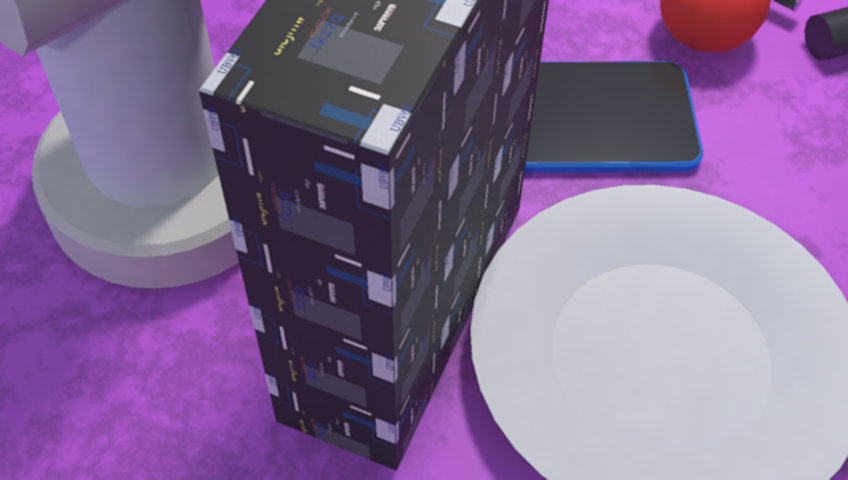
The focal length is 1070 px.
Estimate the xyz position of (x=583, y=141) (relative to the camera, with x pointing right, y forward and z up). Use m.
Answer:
(0.085, 0.570, 0.053)

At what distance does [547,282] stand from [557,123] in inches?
4.08

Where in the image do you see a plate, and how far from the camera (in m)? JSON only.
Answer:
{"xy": [663, 342], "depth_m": 0.505}

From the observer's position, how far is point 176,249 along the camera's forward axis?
0.50 metres

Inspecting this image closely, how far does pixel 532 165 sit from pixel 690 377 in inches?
5.49

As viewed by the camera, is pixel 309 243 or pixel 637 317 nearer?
pixel 309 243

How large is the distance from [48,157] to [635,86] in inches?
12.31

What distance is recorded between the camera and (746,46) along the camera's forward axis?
624 mm

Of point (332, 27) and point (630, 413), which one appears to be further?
point (630, 413)

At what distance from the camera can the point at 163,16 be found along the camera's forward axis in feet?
1.40

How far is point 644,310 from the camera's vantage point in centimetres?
51.5

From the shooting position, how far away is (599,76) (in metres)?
0.60

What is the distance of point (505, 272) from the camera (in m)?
0.51

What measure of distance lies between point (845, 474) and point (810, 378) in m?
0.04

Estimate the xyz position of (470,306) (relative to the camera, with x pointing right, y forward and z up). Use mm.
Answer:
(22, 509, -32)

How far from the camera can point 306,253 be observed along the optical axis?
35.2 cm

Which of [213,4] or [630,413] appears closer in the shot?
[630,413]

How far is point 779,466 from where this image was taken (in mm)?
460
